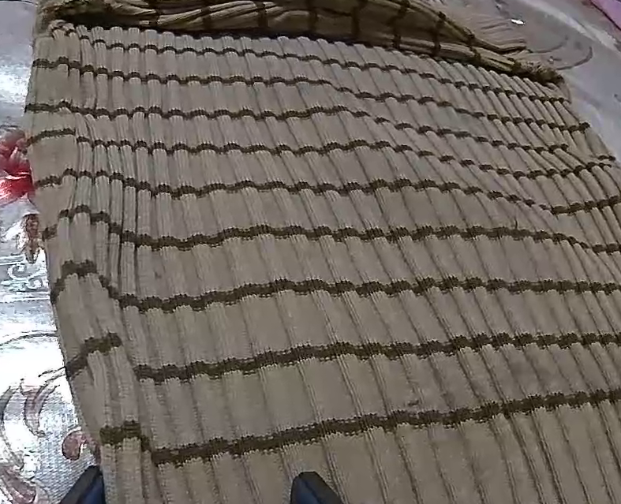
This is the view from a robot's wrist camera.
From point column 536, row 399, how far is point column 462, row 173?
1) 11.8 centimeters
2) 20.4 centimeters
1) 11.8 centimeters

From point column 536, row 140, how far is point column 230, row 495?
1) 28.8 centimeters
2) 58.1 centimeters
1) 28.8 centimeters

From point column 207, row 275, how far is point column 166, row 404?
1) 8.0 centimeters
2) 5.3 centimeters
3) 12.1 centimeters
2) 5.3 centimeters

